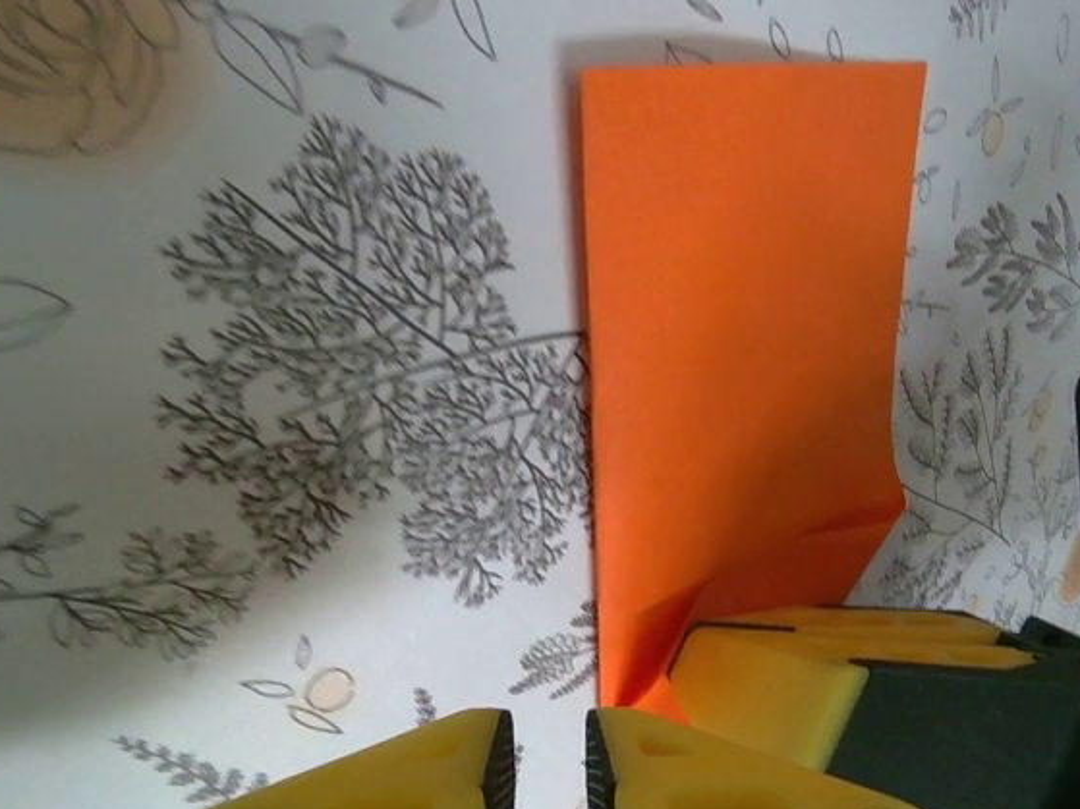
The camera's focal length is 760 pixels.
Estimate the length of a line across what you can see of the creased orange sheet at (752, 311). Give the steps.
Real size ≈ 10.9 cm
Endpoints: (752, 66), (752, 609)
Size in pixels = 609 − 66 = 543 px
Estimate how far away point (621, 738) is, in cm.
7.9
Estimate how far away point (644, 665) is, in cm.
15.3
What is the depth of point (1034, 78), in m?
0.179
